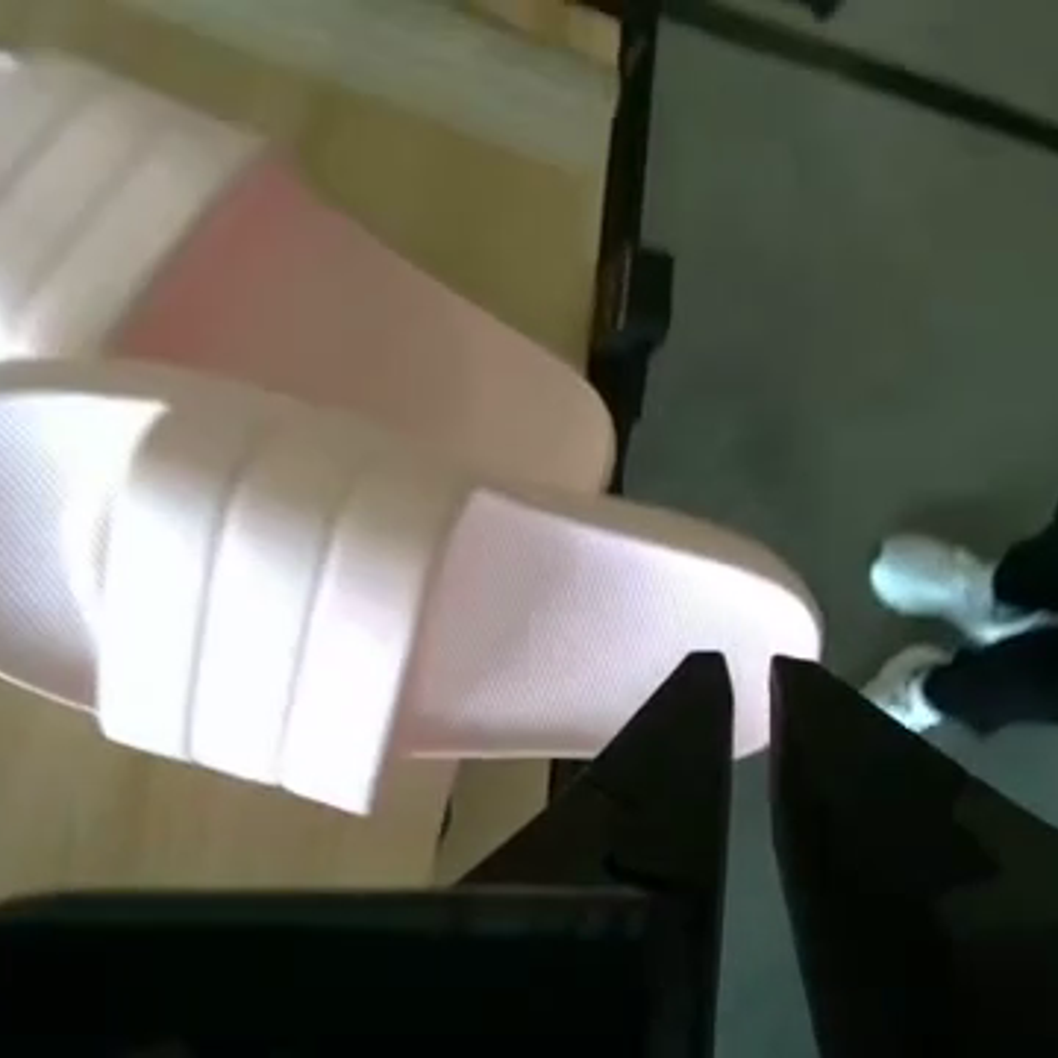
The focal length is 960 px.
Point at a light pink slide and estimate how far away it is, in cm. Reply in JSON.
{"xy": [312, 606], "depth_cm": 22.0}
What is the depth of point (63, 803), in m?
0.264
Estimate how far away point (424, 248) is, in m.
0.327
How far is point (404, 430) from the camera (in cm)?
31.4
